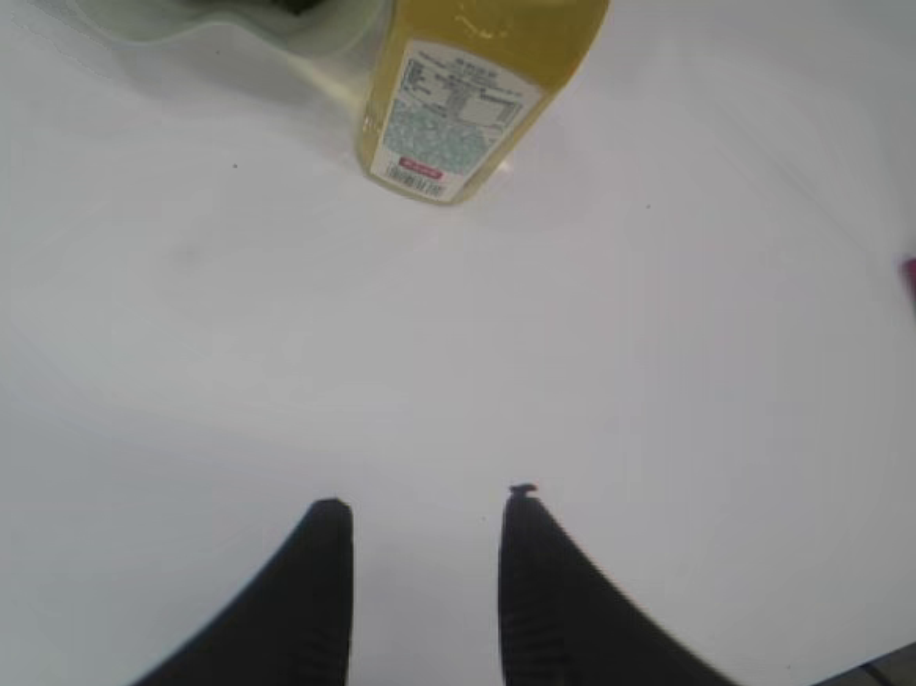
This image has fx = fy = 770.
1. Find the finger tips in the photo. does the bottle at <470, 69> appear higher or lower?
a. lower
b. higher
b.
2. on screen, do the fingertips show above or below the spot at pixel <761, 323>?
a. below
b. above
a.
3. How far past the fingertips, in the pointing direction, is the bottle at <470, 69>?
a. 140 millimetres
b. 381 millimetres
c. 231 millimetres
a.
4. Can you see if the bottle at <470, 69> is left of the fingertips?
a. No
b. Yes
a.
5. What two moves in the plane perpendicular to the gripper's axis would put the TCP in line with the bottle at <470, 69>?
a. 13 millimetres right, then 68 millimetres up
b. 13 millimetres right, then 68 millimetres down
a.
